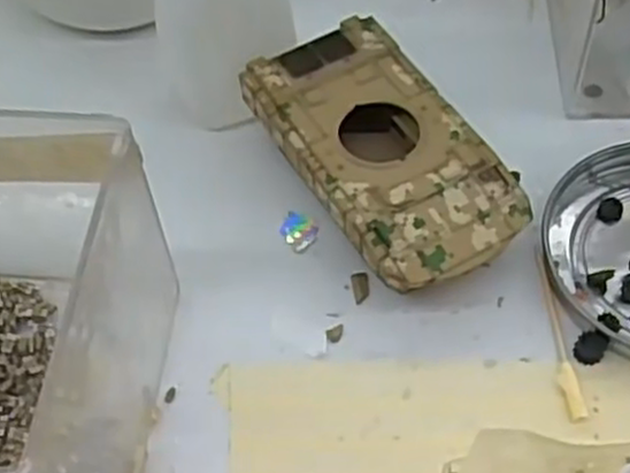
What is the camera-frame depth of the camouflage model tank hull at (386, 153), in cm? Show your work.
Opposite edges: (308, 41), (480, 266)
Actual size parallel to the image plane ≈ 8.9 cm
Size in pixels = sqrt((480 - 308)^2 + (266 - 41)^2) = 283 px
Focal length ≈ 850 px
Distance = focal length * actual size / size in pixels = 850 * 8.9 / 283 = 26.7 cm
